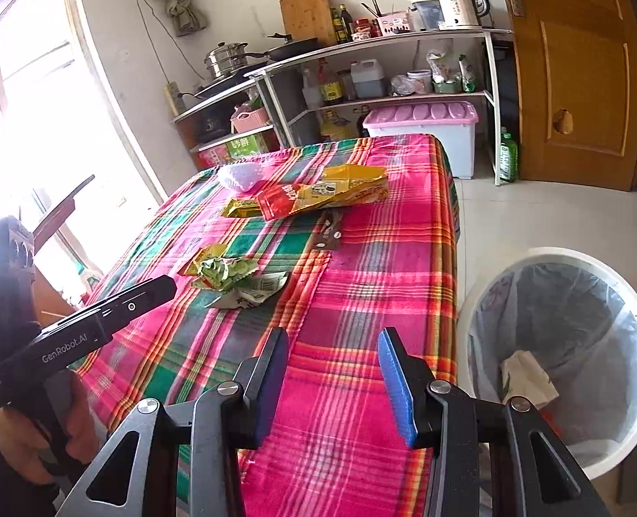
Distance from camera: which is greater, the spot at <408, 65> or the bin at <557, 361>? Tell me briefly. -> I think the spot at <408, 65>.
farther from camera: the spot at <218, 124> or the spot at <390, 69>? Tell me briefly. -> Farther: the spot at <218, 124>
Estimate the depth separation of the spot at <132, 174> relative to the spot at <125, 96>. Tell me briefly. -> Looks like 31.0 centimetres.
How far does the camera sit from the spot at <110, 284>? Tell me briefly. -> 40.0 centimetres.
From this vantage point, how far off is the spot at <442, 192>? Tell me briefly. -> Around 29.2 centimetres.
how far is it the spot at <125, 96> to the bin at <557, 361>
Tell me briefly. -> I'd say 197.0 centimetres.
